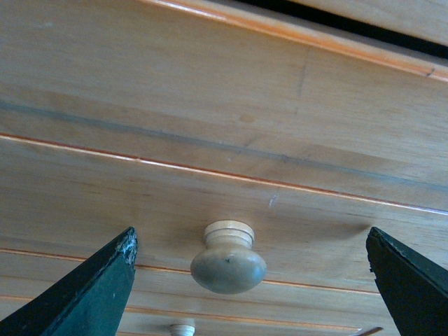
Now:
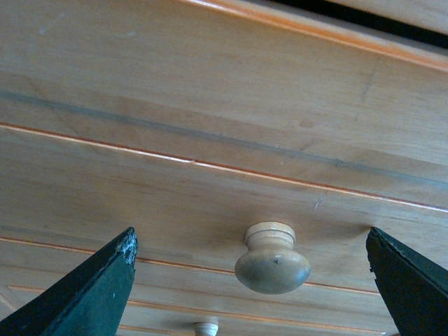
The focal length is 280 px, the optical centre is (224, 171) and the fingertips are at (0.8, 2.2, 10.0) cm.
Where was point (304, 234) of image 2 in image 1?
[264, 233]
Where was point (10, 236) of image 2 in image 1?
out of view
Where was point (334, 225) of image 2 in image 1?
[292, 222]
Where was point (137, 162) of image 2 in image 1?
[80, 160]
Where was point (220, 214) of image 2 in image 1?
[176, 213]
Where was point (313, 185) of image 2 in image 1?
[264, 181]
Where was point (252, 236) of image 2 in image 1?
[209, 235]
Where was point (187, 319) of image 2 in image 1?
[162, 322]
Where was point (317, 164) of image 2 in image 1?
[265, 160]
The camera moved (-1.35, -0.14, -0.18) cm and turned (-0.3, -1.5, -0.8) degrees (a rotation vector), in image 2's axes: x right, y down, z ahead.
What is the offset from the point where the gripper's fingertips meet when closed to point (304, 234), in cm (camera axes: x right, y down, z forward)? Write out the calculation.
Match in image 1: (264, 233)
Lens distortion: small
Without the rotation = (264, 233) rotated by (0.3, 1.5, 0.8) degrees = (271, 232)
Parallax in x = 271 − 304 = -33 px
Pixels from centre = 271 − 224 = 47 px
Depth = (focal length × move right − pixels from centre × move ahead) ÷ parallax = (280 × (-1.35) − 47 × (-0.18)) ÷ (-33) = (-378 − (-8.46)) ÷ (-33) = -369.54 ÷ (-33) = 11.2 cm
Right of the camera = (x − centre x) × depth ÷ focal length = (304 − 224) × 11.2 ÷ 280 = 3.2 cm
Down from the camera = (y − centre y) × depth ÷ focal length = (234 − 171) × 11.2 ÷ 280 = 2.5 cm
From the fingertips = (right, down, depth) − fingertips = (3.2, 2.5, 11.2) − (0.8, 2.2, 10.0) = (2.4, 0.3, 1.2) cm
Between the fingers? maybe
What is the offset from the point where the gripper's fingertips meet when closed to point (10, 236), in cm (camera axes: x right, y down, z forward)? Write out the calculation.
Match in image 1: out of view, so can't triangulate
Estimated depth ≈ 12.0 cm
Right of the camera ≈ -9.3 cm
Down from the camera ≈ 2.9 cm
From the fingertips = (right, down, depth) − fingertips = (-9.3, 2.9, 12.0) − (0.8, 2.2, 10.0) = (-10.1, 0.7, 2.0) cm
Between the fingers? no
